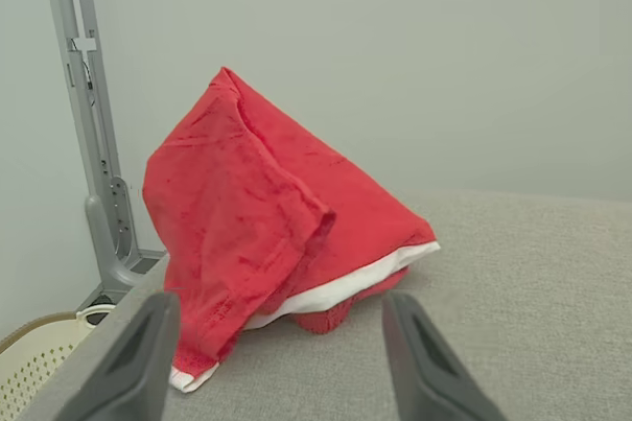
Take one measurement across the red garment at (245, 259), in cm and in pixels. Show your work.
True span ≈ 16.3 cm
Edges: (145, 178), (331, 328)
Span in pixels = √((331 - 145)² + (328 - 178)²) = 239 px
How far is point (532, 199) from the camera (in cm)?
53.3
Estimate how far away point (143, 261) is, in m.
1.146
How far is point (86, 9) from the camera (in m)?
0.851
